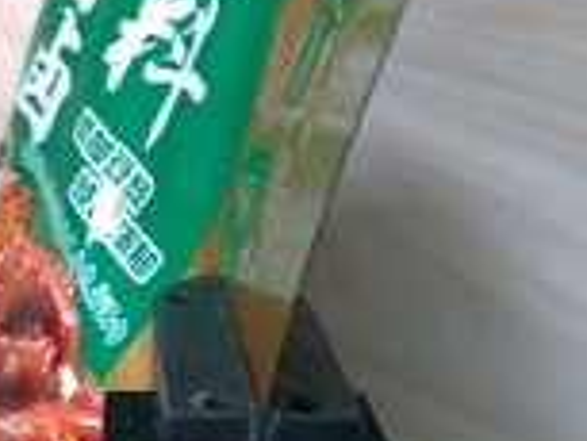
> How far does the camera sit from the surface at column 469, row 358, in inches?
It's about 7.4 inches away.
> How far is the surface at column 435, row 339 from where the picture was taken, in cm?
About 19.1 centimeters from the camera.
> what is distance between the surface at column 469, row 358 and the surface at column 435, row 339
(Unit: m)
approx 0.008 meters
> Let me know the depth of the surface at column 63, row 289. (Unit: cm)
Maybe 15.2 centimeters.
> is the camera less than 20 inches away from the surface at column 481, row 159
Yes
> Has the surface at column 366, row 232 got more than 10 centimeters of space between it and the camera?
Yes
